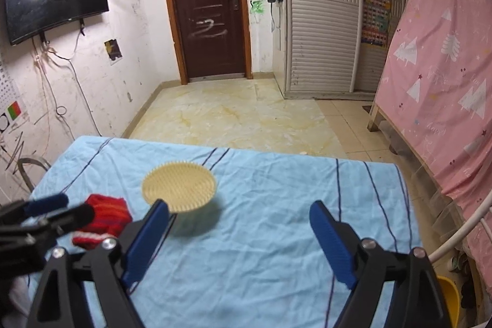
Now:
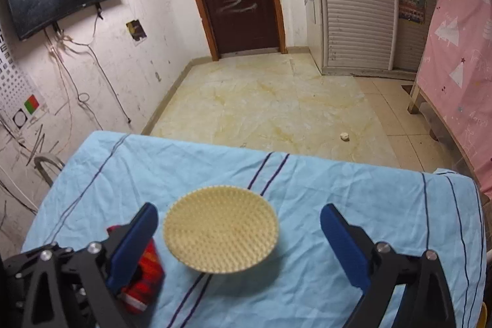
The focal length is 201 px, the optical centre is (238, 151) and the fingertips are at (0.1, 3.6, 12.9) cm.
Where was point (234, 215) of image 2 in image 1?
[189, 180]
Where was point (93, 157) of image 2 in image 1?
[82, 154]
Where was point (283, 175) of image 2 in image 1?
[224, 160]
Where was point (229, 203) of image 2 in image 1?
[185, 171]
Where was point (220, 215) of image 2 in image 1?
[179, 179]
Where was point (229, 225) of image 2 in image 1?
[186, 187]
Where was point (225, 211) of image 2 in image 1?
[182, 177]
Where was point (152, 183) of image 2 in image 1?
[132, 169]
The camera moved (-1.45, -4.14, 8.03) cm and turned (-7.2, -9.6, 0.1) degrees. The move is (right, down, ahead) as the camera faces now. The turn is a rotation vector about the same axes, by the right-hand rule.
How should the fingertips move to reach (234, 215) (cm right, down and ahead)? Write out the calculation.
Match in image 1: (189, 180)
Lens distortion: small
Without the rotation = (189, 180) rotated by (7.2, 9.6, -0.1) degrees = (224, 154)
Disparity in y = 154 - 215 = -61 px
Pixels from centre = 154 - 151 = 3 px
Depth = (focal length · move down - pixels from centre · move ahead) / disparity = (201 · (-4.14) - 3 · 8.03) / (-61) = (-832.14 - 24.09) / (-61) = -856.23 / (-61) = 14.0 cm
Right of the camera = (x - centre x) · depth / focal length = (234 - 238) · 14.0 / 201 = -0.3 cm
Down from the camera = (y - centre y) · depth / focal length = (215 - 151) · 14.0 / 201 = 4.5 cm
From the fingertips = (right, down, depth) - fingertips = (-0.3, 4.5, 14.0) - (0.1, 3.6, 12.9) = (-0.4, 0.9, 1.1) cm
Is that point where the fingertips would close? maybe
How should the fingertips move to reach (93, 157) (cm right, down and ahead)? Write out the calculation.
Match in image 1: (82, 154)
Lens distortion: too large to triangulate
Depth ≈ 24.7 cm
Right of the camera ≈ -22.1 cm
Down from the camera ≈ 0.9 cm
From the fingertips = (right, down, depth) - fingertips = (-22.1, 0.9, 24.7) - (0.1, 3.6, 12.9) = (-22.2, -2.7, 11.8) cm
Is that point where the fingertips would close? no
